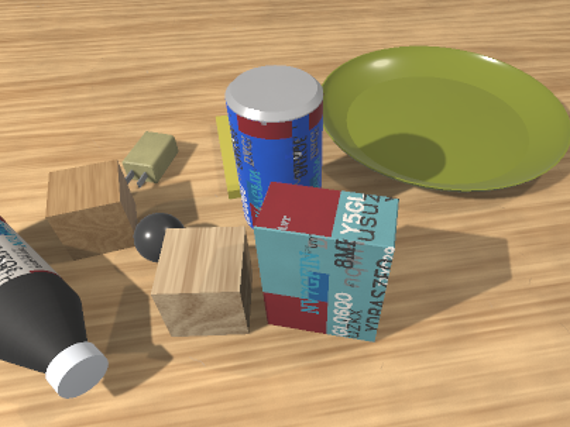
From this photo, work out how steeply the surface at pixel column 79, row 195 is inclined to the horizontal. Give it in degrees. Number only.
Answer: 0
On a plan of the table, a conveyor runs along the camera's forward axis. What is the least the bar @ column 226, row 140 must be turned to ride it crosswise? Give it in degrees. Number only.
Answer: 79
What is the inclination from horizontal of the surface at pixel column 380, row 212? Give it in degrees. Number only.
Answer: 0
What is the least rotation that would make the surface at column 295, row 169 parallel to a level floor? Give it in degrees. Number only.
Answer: 90
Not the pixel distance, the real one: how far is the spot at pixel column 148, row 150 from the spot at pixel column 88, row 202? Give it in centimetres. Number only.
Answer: 10.1
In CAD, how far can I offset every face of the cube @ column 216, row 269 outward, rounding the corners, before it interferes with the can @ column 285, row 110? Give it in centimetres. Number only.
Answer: 3.4
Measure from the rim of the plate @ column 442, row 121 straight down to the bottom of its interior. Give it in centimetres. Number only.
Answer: 2.2
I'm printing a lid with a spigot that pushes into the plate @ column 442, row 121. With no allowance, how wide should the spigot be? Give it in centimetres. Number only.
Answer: 25.1
